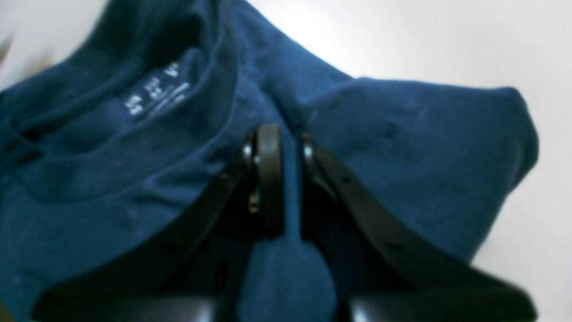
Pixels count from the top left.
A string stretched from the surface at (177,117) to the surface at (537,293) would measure 19.6 centimetres.
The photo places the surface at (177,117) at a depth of 12.6 centimetres.
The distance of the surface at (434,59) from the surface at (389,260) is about 13.6 centimetres.
